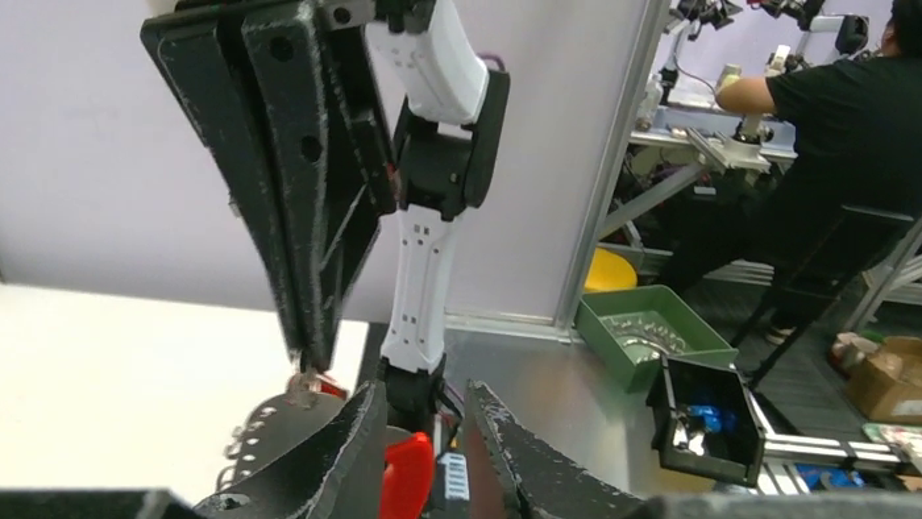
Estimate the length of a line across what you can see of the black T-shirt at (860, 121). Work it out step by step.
True span ≈ 39.6 cm
Opposite edges: (847, 61), (879, 208)
Span in pixels = √((879 − 847)² + (208 − 61)²) = 150 px
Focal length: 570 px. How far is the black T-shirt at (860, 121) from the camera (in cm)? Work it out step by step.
Distance from the camera = focal length × true span ÷ span in pixels = 570 × 39.6 ÷ 150 = 150.5 cm
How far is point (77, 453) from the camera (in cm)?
68.6
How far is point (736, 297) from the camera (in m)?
2.620
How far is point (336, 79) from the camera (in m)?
0.224
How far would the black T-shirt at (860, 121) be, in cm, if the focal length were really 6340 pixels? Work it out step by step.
Distance from the camera = focal length × true span ÷ span in pixels = 6340 × 39.6 ÷ 150 = 1673.8 cm
